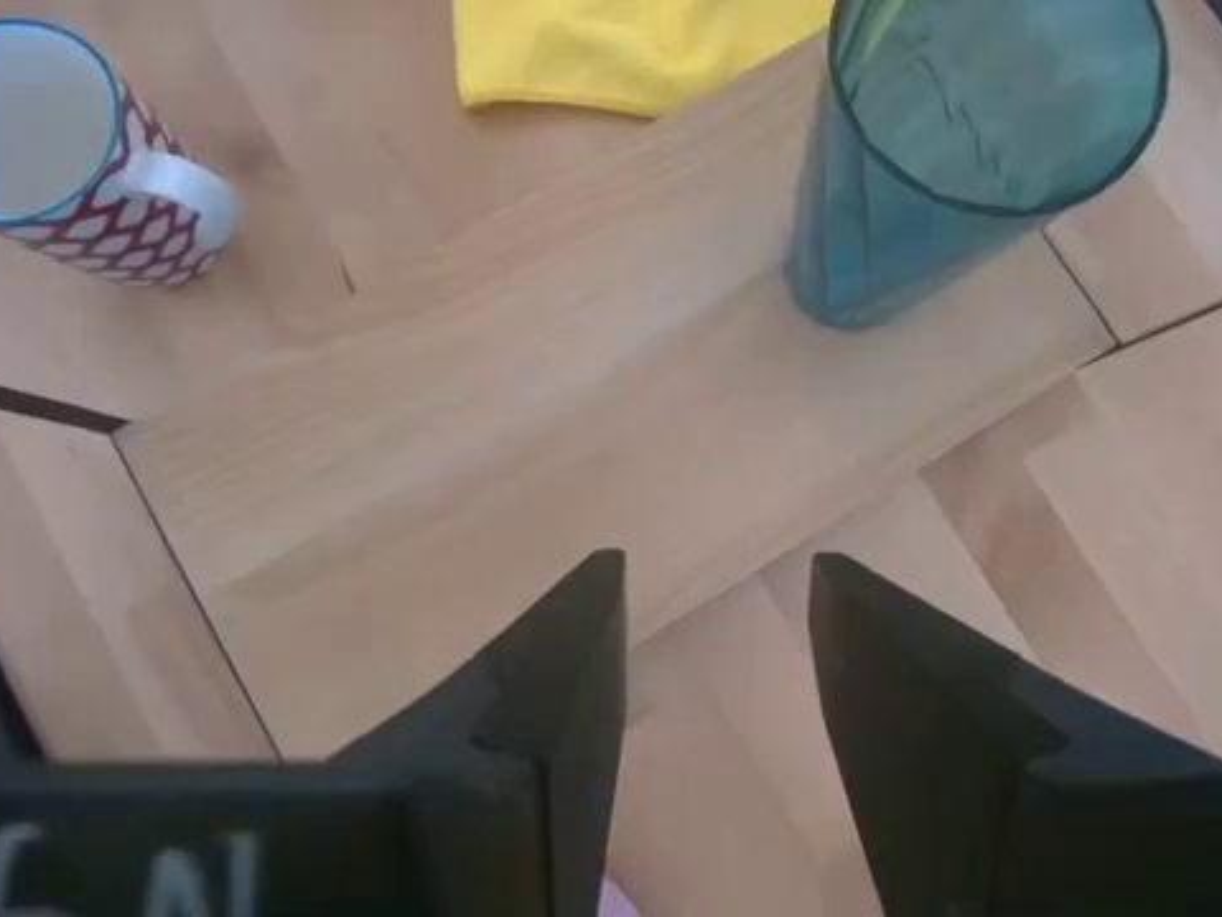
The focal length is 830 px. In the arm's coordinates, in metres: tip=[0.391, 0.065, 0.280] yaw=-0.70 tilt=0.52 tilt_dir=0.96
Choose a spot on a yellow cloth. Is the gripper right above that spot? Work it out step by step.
Yellow cloth: at (619, 54)
Spot straight below the gripper: (711, 597)
Error right in the picture ≈ -0.045 m
Error up in the picture ≈ 0.269 m
Picture right, in the arm's axes = (cos(yaw), sin(yaw)) = (cos(-0.70), sin(-0.70)) = (0.765, -0.644)
Picture up, in the arm's axes = (-sin(yaw), cos(yaw)) = (0.644, 0.765)
Move = error right · picture right + error up · picture up = -0.045 · (0.765, -0.644) + 0.269 · (0.644, 0.765) = (0.139, 0.235) m
Goal = tip + move = (0.391, 0.065) + (0.139, 0.235) = (0.530, 0.300) m
Distance to move = √(0.139² + 0.235²) = 0.273 m
Lined up (within 0.02 m)? 0.273 ≥ 0.02, so no
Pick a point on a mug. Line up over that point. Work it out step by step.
Mug: at (36, 151)
Spot straight below the gripper: (711, 597)
Error right in the picture ≈ -0.256 m
Error up in the picture ≈ 0.164 m
Picture right, in the arm's axes = (cos(yaw), sin(yaw)) = (cos(-0.70), sin(-0.70)) = (0.765, -0.644)
Picture up, in the arm's axes = (-sin(yaw), cos(yaw)) = (0.644, 0.765)
Move = error right · picture right + error up · picture up = -0.256 · (0.765, -0.644) + 0.164 · (0.644, 0.765) = (-0.090, 0.290) m
Goal = tip + move = (0.391, 0.065) + (-0.090, 0.290) = (0.301, 0.355) m
Distance to move = √((-0.090)² + 0.290²) = 0.304 m
Lined up to begin with (within 0.02 m)? 0.304 ≥ 0.02, so no
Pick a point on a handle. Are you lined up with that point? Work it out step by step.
Handle: at (166, 177)
Spot straight below the gripper: (711, 597)
Error right in the picture ≈ -0.217 m
Error up in the picture ≈ 0.163 m
Picture right, in the arm's axes = (cos(yaw), sin(yaw)) = (cos(-0.70), sin(-0.70)) = (0.765, -0.644)
Picture up, in the arm's axes = (-sin(yaw), cos(yaw)) = (0.644, 0.765)
Move = error right · picture right + error up · picture up = -0.217 · (0.765, -0.644) + 0.163 · (0.644, 0.765) = (-0.061, 0.264) m
Goal = tip + move = (0.391, 0.065) + (-0.061, 0.264) = (0.330, 0.329) m
Distance to move = √((-0.061)² + 0.264²) = 0.271 m
Lined up (within 0.02 m)? 0.271 ≥ 0.02, so no
